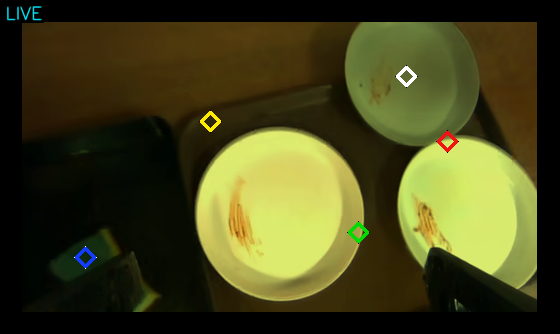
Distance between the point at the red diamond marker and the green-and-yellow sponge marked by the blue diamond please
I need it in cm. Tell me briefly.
Estimated: 43.7 cm.
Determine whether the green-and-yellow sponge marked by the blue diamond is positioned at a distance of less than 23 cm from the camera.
No
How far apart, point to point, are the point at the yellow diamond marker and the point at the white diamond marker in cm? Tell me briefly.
About 27.0 cm, straight-line.
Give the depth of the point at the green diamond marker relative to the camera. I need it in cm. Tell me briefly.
Depth: 33.2 cm.
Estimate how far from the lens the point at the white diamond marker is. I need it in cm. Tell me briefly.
Approximately 38.9 cm.
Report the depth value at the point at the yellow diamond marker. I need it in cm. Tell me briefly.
36.2 cm from the camera.
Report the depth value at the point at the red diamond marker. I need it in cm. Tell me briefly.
35.9 cm or so.
